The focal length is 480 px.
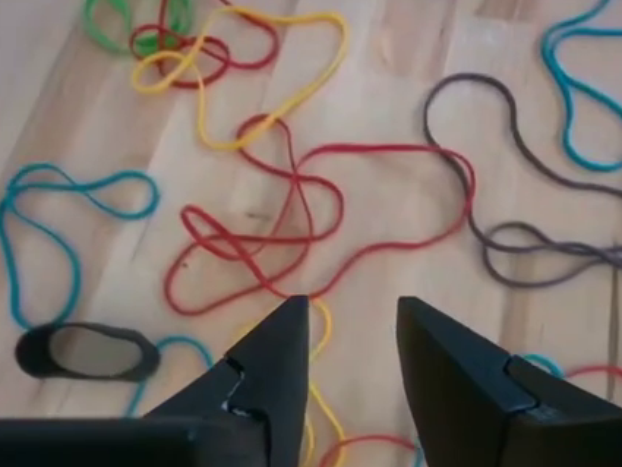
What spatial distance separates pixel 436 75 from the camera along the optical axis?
0.246m

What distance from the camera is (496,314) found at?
0.200 m

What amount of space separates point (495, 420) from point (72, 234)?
0.717ft

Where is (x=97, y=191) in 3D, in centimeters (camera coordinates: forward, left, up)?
(23.6, 10.5, 2.1)

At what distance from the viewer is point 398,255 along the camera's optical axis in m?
0.213

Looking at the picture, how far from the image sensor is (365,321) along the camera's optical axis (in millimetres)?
203

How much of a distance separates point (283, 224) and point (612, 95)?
17.6cm

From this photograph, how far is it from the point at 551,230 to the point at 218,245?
151 millimetres

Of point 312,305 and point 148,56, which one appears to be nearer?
point 312,305

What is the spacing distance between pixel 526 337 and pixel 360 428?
7.8 cm

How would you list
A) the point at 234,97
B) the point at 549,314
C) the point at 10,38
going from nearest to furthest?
the point at 549,314 → the point at 234,97 → the point at 10,38

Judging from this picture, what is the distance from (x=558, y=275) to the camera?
0.669 feet

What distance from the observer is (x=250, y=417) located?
56mm

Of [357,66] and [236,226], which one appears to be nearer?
[236,226]

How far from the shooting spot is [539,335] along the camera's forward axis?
195 millimetres

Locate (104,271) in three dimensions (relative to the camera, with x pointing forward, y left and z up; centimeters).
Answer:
(22.1, 9.5, -1.8)

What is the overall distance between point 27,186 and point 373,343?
186 millimetres

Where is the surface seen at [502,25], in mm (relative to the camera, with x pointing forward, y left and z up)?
(255, -103, 111)

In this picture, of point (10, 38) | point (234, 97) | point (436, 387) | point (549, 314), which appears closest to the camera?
point (436, 387)

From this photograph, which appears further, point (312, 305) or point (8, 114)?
point (8, 114)

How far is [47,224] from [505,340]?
21.7 cm

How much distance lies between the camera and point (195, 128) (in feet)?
0.805

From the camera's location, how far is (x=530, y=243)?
21.0 centimetres
